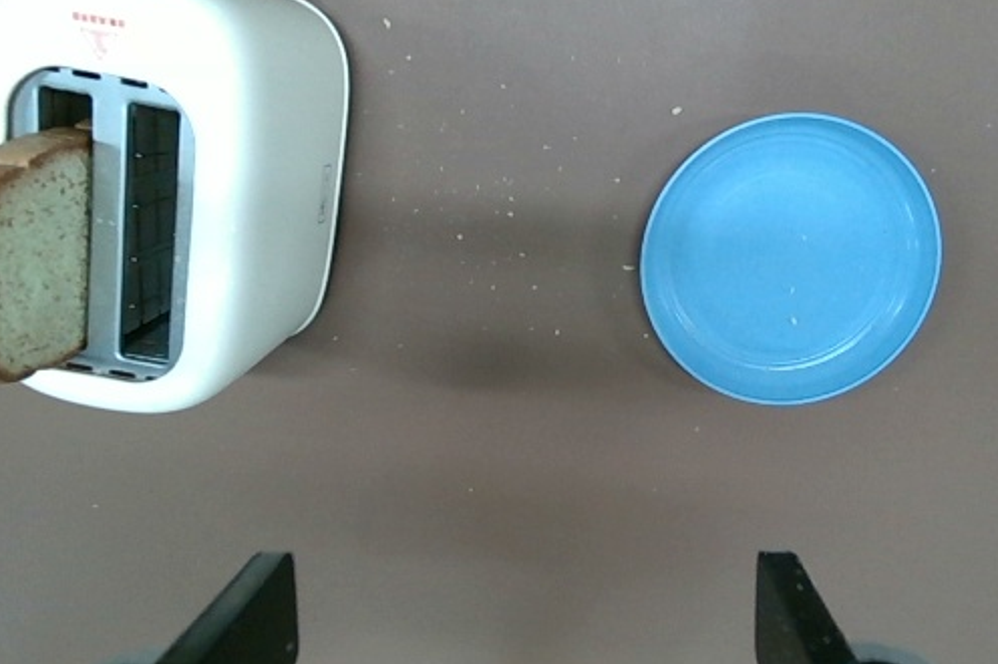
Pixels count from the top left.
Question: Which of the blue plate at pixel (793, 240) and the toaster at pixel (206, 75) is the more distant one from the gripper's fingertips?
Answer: The blue plate

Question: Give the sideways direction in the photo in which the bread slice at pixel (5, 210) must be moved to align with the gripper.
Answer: Right

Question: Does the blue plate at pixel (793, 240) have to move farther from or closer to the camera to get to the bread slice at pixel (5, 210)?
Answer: Closer

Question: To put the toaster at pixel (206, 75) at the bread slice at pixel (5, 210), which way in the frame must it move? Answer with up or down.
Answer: Down

